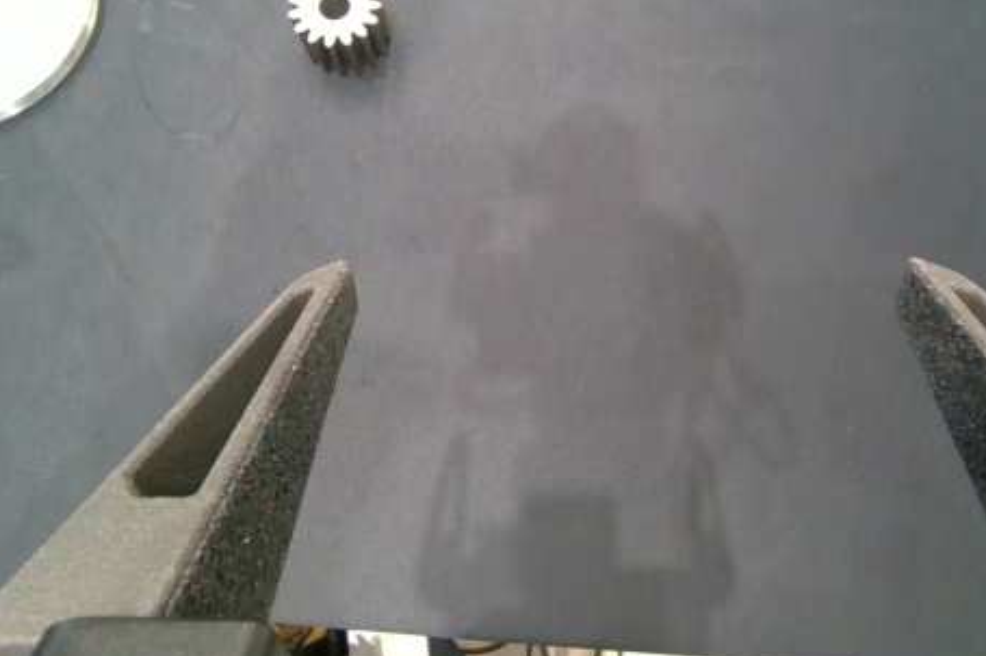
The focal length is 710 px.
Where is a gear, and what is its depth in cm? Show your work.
Position in the image: (339, 9)
Opposite edges: (300, 37), (380, 3)
Size in the image = √((380 − 300)² + (37 − 3)²) = 87 px
Physical size ≈ 4.0 cm
Depth = focal length × physical size / size in the image = 710 × 4.0 / 87 = 32.6 cm
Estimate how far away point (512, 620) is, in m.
0.30
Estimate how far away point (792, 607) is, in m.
0.30
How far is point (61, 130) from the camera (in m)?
0.33
